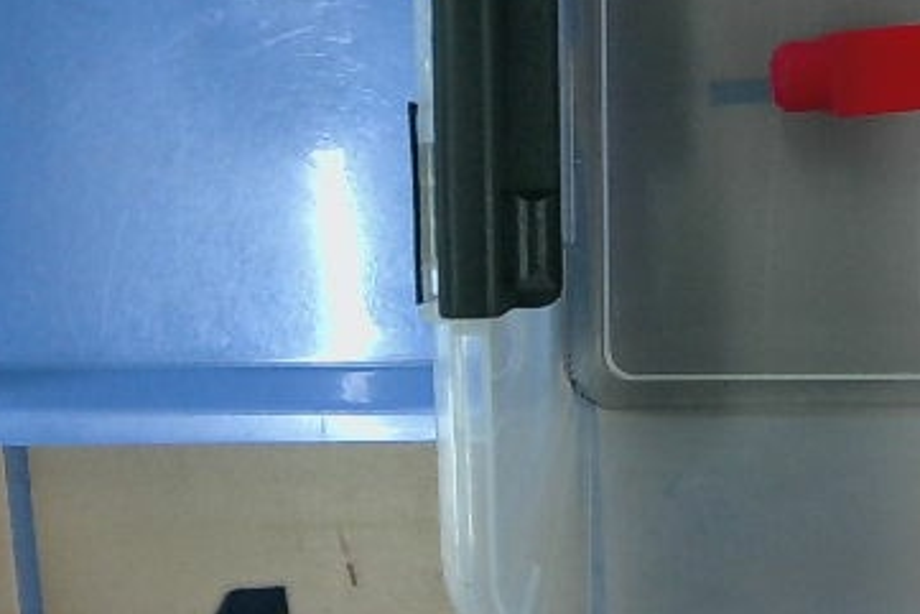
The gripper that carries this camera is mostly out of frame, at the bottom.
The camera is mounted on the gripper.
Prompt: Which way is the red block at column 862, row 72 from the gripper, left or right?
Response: Right

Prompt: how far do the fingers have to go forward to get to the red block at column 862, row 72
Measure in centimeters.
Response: 27.5 cm

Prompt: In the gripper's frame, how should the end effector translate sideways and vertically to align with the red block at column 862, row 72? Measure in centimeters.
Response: 9.5 cm right and 6.5 cm up

